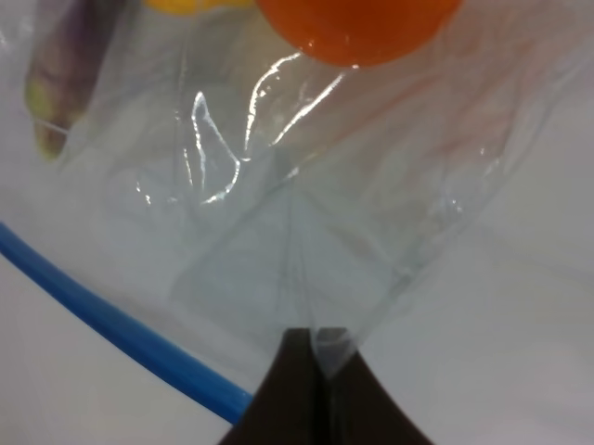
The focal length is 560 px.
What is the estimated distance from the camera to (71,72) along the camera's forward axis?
32.1 centimetres

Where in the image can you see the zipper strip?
(122, 324)

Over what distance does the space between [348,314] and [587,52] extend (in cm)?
13.0

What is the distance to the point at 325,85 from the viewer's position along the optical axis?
0.247m

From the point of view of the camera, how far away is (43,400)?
12.21 inches

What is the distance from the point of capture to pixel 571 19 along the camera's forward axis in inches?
7.18

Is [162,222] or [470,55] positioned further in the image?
[162,222]

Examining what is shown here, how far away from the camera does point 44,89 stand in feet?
1.068

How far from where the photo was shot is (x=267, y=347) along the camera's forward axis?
0.254 meters

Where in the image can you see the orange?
[357,28]

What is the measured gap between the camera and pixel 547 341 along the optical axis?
0.602 feet

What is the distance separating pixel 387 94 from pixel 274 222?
76mm

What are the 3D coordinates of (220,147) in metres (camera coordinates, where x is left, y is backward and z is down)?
(0.037, -0.274, -0.038)

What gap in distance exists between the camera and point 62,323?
0.305 meters

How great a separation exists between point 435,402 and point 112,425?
168 mm

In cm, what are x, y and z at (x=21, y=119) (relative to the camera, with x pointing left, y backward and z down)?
(15.9, -32.8, -6.2)

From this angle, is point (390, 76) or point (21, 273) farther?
point (21, 273)

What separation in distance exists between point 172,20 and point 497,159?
17.8 cm
